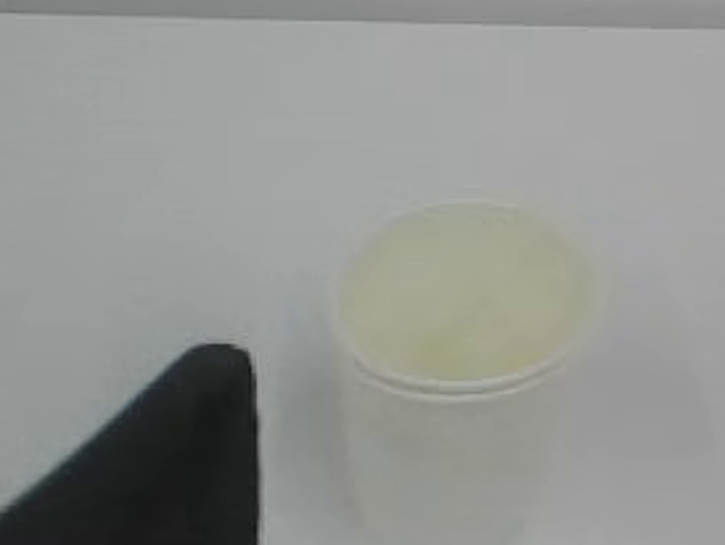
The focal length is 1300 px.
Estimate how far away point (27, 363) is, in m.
0.406
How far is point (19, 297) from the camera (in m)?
0.429
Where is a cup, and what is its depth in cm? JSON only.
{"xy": [461, 310], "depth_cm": 37.4}
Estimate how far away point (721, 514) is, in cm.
38.8
